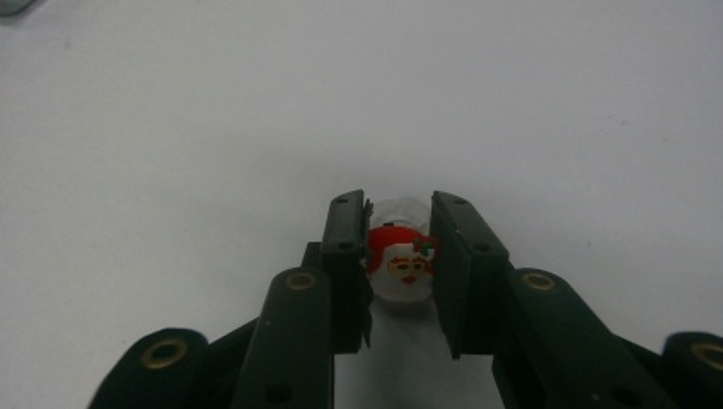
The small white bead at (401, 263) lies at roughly 0.087 meters from the camera.
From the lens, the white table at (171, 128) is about 0.143 meters away.
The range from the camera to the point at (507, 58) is 0.164 meters.
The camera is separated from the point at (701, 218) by 0.129 meters.
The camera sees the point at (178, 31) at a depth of 0.168 meters.
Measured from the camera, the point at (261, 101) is 0.150 meters away.
